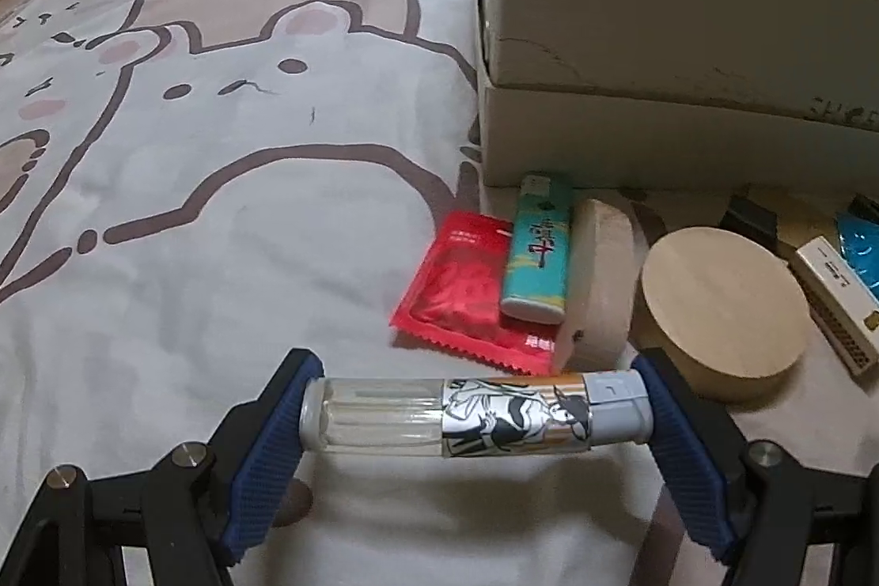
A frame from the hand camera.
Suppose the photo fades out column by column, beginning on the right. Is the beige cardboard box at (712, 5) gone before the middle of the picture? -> yes
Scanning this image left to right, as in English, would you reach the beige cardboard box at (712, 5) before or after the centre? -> after
